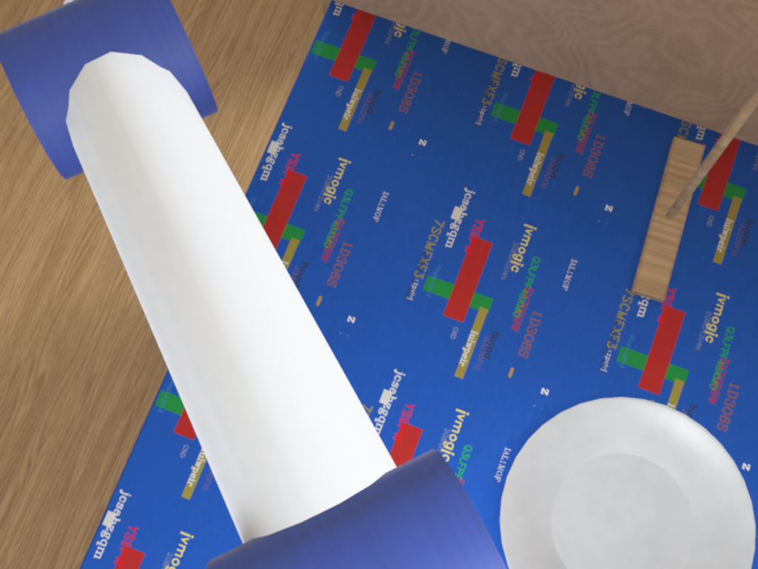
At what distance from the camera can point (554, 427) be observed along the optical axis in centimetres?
98.4

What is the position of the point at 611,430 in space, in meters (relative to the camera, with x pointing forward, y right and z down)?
(0.993, 0.205, 0.128)

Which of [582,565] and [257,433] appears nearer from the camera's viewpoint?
[257,433]

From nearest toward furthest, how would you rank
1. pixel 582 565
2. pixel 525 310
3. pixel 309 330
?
pixel 309 330, pixel 582 565, pixel 525 310

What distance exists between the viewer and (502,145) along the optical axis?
1.08 metres

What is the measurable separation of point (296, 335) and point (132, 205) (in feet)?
0.42

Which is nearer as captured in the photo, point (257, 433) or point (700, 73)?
point (257, 433)

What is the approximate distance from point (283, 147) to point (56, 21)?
42.7 cm

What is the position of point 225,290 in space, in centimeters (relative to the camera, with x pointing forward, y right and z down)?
(53.2, -7.2, 0.3)

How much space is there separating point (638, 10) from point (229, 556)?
657 millimetres

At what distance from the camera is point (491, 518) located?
3.230ft

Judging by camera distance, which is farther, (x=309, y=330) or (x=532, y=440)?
(x=532, y=440)

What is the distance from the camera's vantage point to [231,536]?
98.2 centimetres

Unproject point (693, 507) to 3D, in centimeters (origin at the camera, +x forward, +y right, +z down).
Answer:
(98.1, 27.4, 19.4)

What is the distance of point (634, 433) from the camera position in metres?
0.99

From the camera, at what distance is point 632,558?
97.1 centimetres

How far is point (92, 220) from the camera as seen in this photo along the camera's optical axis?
202.6 centimetres

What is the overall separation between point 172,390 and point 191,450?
0.06 m

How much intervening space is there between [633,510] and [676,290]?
0.21 metres

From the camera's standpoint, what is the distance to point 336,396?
0.50 metres

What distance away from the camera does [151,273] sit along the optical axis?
0.56m

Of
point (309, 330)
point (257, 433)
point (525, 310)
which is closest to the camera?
point (257, 433)

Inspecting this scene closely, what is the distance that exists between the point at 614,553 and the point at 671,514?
0.06 m
